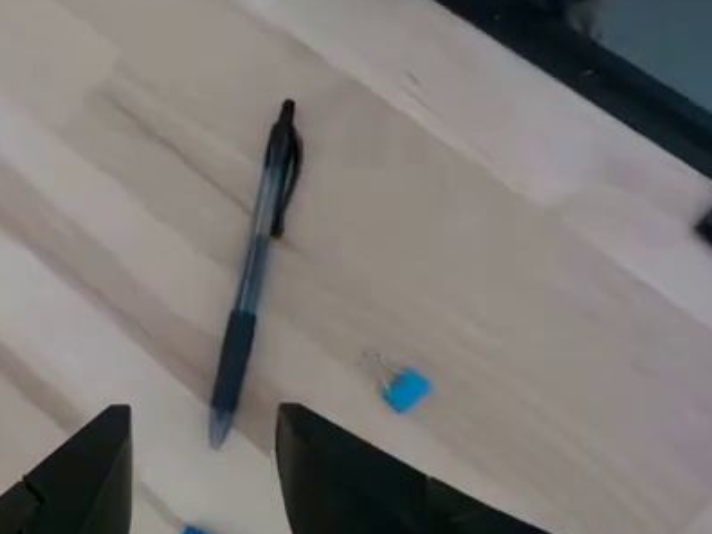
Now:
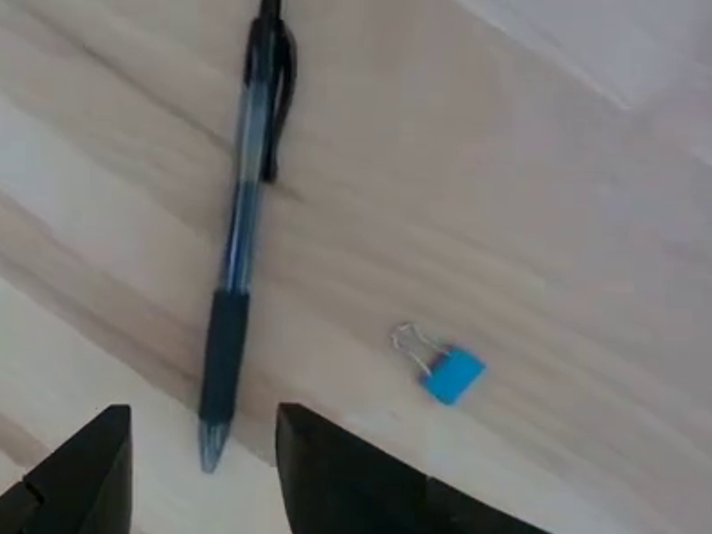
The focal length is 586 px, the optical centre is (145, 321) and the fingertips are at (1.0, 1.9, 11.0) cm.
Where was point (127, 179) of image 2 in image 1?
[172, 226]
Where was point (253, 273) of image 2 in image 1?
[260, 301]
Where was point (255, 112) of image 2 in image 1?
[270, 187]
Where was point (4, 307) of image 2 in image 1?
[70, 311]
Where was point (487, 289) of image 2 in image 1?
[435, 329]
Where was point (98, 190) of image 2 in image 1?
[150, 232]
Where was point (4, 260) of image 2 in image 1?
[75, 277]
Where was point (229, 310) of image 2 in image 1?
[241, 327]
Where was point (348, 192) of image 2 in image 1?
[335, 249]
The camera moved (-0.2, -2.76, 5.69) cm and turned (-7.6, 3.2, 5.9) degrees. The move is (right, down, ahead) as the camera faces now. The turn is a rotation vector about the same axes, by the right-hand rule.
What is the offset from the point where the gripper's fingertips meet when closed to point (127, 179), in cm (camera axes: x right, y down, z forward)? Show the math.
In image 1: (172, 226)
Lens distortion: small
Without the rotation = (172, 226) rotated by (7.6, -3.2, -5.9) degrees = (125, 144)
Shift in y = 144 - 179 = -35 px
Pixels from centre = 144 - 321 = -177 px
Depth = (focal length · move down - pixels from centre · move ahead) / shift = (586 · (-2.76) - (-177) · 5.69) / (-35) = (-1617.36 - (-1007.13)) / (-35) = -610.23 / (-35) = 17.4 cm
Right of the camera = (x - centre x) · depth / focal length = (127 - 145) · 17.4 / 586 = -0.5 cm
Down from the camera = (y - centre y) · depth / focal length = (179 - 321) · 17.4 / 586 = -4.2 cm
Offset = (right, down, depth) - fingertips = (-0.5, -4.2, 17.4) - (1.0, 1.9, 11.0) = (-1.5, -6.1, 6.4) cm
Would the fingertips close on that exact spot? no
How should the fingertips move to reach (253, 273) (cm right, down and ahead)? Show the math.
In image 1: (260, 301)
Lens distortion: small
Without the rotation = (260, 301) rotated by (7.6, -3.2, -5.9) degrees = (221, 213)
Shift in y = 213 - 273 = -60 px
Pixels from centre = 213 - 321 = -108 px
Depth = (focal length · move down - pixels from centre · move ahead) / shift = (586 · (-2.76) - (-108) · 5.69) / (-60) = (-1617.36 - (-614.52)) / (-60) = -1002.84 / (-60) = 16.7 cm
Right of the camera = (x - centre x) · depth / focal length = (253 - 145) · 16.7 / 586 = 3.1 cm
Down from the camera = (y - centre y) · depth / focal length = (273 - 321) · 16.7 / 586 = -1.4 cm
Offset = (right, down, depth) - fingertips = (3.1, -1.4, 16.7) - (1.0, 1.9, 11.0) = (2.1, -3.3, 5.7) cm
Would the fingertips close on that exact spot? no
